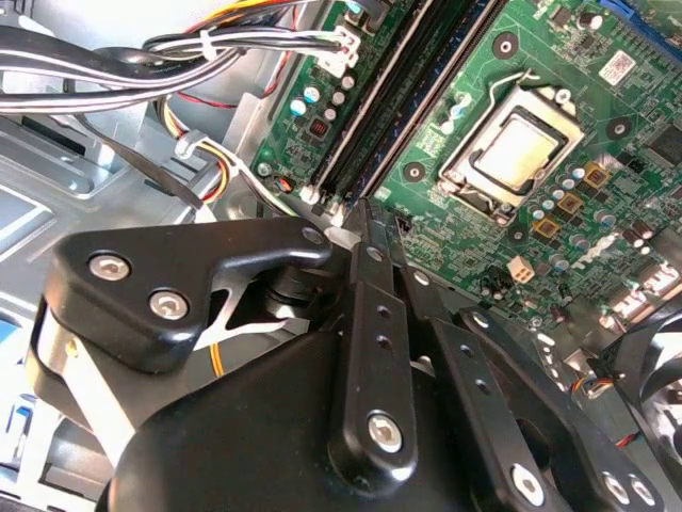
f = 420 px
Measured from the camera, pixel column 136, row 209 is 6.7 in away.
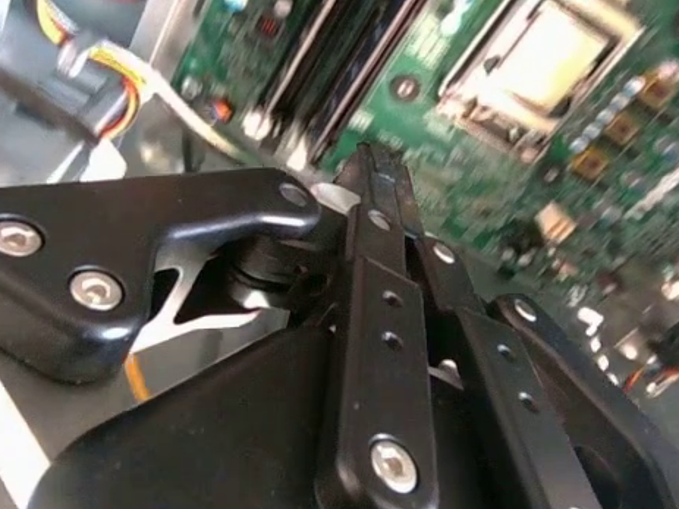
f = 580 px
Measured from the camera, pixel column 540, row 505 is 2.8 in away.
